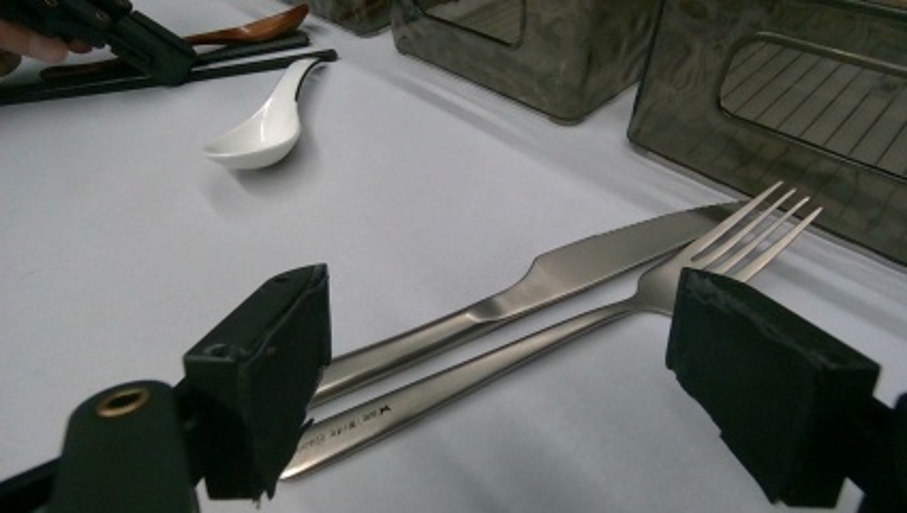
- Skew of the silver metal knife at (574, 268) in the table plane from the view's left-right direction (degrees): 24
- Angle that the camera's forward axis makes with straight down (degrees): 42
